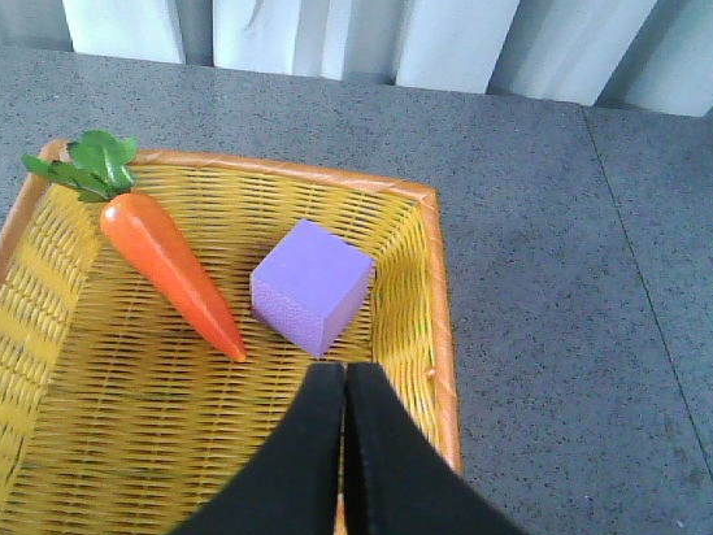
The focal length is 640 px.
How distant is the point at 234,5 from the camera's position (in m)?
0.56

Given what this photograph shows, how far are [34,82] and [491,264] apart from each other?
1.429 ft

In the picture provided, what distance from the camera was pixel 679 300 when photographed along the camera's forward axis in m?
0.55

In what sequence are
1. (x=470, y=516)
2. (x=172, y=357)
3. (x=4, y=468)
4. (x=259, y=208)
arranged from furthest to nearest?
1. (x=259, y=208)
2. (x=172, y=357)
3. (x=4, y=468)
4. (x=470, y=516)

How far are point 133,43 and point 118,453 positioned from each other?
0.38 m

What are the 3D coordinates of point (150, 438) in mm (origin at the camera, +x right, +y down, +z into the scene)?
(-131, 108, 407)

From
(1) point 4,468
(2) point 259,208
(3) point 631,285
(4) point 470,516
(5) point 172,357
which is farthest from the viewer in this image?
(3) point 631,285

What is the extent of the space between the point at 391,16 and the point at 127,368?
1.291 ft

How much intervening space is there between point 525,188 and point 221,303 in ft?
1.01

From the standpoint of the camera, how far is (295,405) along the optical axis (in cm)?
9.5

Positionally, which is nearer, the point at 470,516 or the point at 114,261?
the point at 470,516

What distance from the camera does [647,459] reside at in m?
0.47

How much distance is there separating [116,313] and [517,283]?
0.31 meters

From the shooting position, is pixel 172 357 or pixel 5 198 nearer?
pixel 172 357

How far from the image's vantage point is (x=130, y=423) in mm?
410

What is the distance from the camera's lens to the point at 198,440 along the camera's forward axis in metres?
0.41

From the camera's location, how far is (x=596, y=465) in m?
0.46

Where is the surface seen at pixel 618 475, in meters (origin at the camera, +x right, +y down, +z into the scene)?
(0.182, 0.144, 0.455)

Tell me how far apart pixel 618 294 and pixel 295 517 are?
0.53 meters

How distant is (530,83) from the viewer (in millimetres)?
660

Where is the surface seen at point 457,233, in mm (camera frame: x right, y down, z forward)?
(87, -30, 553)

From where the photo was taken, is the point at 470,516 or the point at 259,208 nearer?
the point at 470,516

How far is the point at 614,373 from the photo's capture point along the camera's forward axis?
1.644ft
